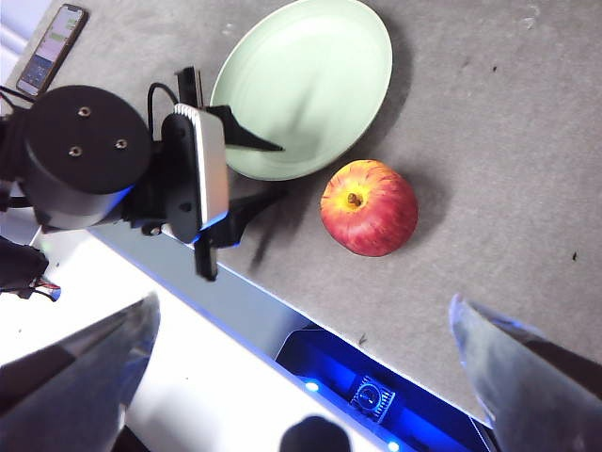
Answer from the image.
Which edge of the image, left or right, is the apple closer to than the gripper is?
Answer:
right
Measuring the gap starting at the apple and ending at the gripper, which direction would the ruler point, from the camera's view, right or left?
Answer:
left
